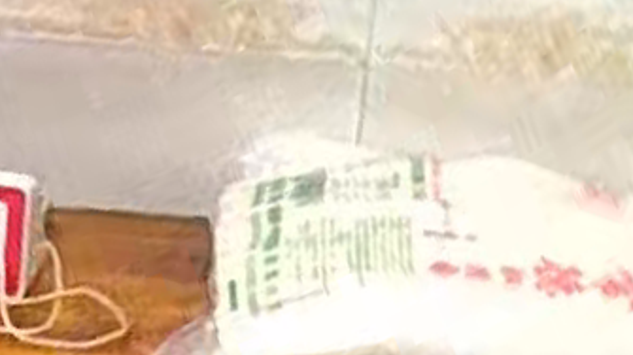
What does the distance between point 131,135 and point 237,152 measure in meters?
0.083

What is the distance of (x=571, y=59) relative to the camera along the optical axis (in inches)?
40.69

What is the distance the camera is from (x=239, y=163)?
1.051 metres

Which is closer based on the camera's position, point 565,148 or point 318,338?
point 318,338

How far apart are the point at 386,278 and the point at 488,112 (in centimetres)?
19.8

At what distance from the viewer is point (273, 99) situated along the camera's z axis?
1.046 meters

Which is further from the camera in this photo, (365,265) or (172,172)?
(172,172)

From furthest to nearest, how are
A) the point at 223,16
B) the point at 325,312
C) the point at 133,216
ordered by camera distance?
1. the point at 133,216
2. the point at 223,16
3. the point at 325,312

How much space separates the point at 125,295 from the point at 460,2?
320 mm

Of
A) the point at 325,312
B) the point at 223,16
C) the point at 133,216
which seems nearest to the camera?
the point at 325,312

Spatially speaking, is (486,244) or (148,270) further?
(148,270)

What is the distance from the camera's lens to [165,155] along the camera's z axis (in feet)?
3.592

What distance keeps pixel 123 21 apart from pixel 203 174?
7.03 inches

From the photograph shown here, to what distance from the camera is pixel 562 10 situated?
3.343 feet

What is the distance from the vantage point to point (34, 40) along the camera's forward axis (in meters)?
0.997

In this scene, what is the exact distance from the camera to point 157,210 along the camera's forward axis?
45.08 inches

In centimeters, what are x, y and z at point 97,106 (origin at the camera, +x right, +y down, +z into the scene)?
(-16.0, -5.2, 101.7)

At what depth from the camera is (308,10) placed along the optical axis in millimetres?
996

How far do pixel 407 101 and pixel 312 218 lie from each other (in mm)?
147

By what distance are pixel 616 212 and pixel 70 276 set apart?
0.408 meters

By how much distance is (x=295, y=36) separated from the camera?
1011mm

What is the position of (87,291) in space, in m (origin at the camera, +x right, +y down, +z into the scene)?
(-0.164, 0.082, 0.997)

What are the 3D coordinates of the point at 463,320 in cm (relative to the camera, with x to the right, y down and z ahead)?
(9.6, 9.3, 90.4)
